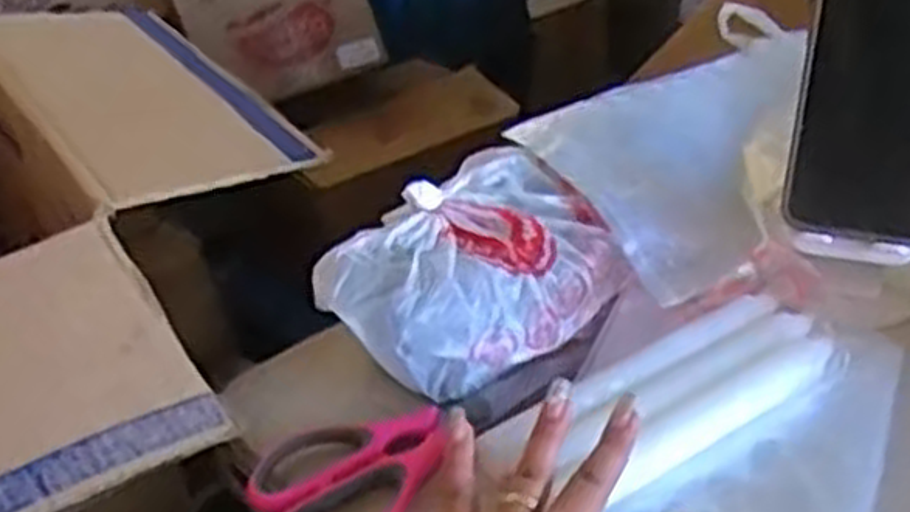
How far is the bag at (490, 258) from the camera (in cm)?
59.1
